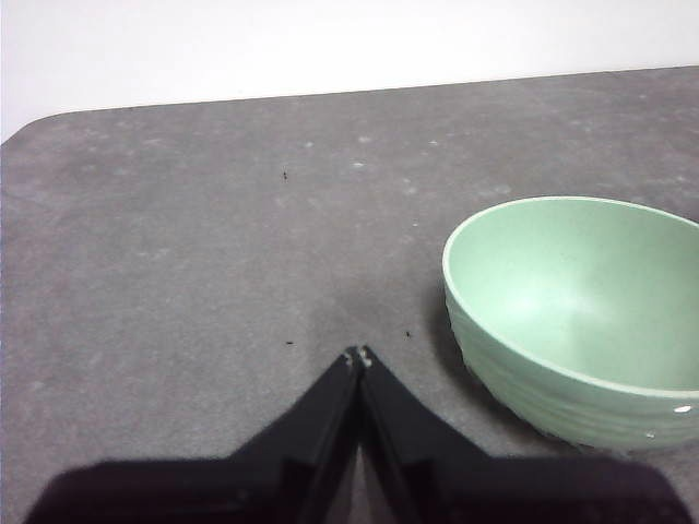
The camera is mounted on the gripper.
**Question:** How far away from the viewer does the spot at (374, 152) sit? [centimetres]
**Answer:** It's roughly 54.5 centimetres from the lens.

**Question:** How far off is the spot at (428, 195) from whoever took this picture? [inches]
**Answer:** 17.9 inches, roughly.

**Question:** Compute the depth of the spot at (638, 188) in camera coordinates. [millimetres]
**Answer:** The spot at (638, 188) sits about 454 millimetres away.

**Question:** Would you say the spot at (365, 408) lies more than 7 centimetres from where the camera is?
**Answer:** Yes.

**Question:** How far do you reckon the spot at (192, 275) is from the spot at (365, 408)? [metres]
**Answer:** Best guess: 0.284 metres.

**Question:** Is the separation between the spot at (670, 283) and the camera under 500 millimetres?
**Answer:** Yes.

